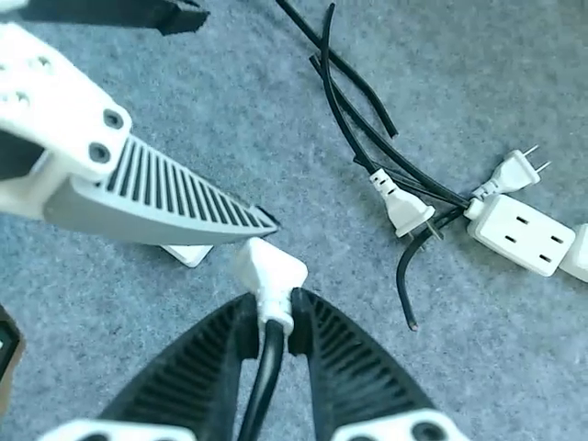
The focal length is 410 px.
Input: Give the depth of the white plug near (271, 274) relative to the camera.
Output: 0.128 meters.
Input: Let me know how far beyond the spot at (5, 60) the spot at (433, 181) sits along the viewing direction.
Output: 0.157 meters.
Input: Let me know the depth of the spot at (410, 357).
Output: 0.227 meters.
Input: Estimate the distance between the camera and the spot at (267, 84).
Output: 0.255 meters.
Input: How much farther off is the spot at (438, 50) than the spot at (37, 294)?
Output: 0.064 meters.
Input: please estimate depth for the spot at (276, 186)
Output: 0.240 meters.
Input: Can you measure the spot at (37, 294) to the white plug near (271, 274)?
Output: 0.152 meters.
